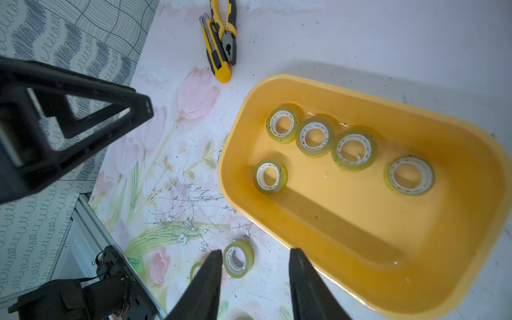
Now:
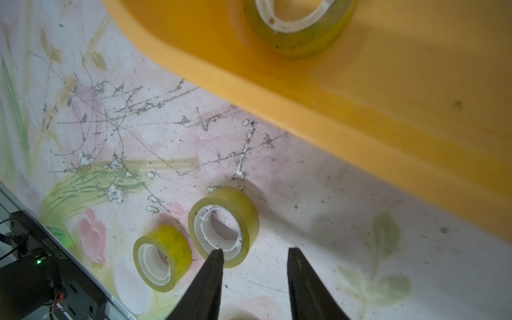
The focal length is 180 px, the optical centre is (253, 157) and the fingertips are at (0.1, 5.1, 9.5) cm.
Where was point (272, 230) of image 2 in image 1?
[259, 262]
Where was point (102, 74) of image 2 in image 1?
[191, 180]
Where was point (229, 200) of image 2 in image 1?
[242, 245]
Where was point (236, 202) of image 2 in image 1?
[245, 247]
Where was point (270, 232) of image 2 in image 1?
[258, 264]
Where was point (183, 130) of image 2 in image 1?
[225, 211]
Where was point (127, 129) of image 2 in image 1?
[198, 207]
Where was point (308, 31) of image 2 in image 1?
[272, 190]
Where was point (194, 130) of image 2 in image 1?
[230, 212]
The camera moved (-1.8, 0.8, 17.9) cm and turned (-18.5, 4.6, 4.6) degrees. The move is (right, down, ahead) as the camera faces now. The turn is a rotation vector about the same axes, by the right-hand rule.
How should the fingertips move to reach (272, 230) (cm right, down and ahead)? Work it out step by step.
Same point in image 1: (259, 262)
Lens distortion: small, but non-square pixels can throw off triangulation
Depth ~ 11.9 cm
Right of the camera ~ 1.3 cm
Down from the camera ~ 4.5 cm
From the fingertips = (right, down, depth) - fingertips = (1.3, 4.5, 11.9) - (0.1, 5.1, 9.5) = (1.2, -0.6, 2.4) cm
Between the fingers? no
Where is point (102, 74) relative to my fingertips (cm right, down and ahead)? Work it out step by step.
Same point in image 1: (191, 180)
Lens distortion: small
Corrected for the turn = (191, 180) rotated by (18.5, -4.6, -4.6) degrees = (174, 127)
Shift in x = 174 - 102 = 72 px
Pixels from centre = 174 - 253 = -79 px
Depth = (focal length * move right - pixels from centre * move ahead) / shift = (180 * (-1.8) - (-79) * 17.9) / 72 = (-324 - (-1414.1)) / 72 = 1090.1 / 72 = 15.1 cm
Right of the camera ~ -12.8 cm
Down from the camera ~ -6.5 cm
From the fingertips = (right, down, depth) - fingertips = (-12.8, -6.5, 15.1) - (0.1, 5.1, 9.5) = (-12.9, -11.6, 5.6) cm
Between the fingers? no
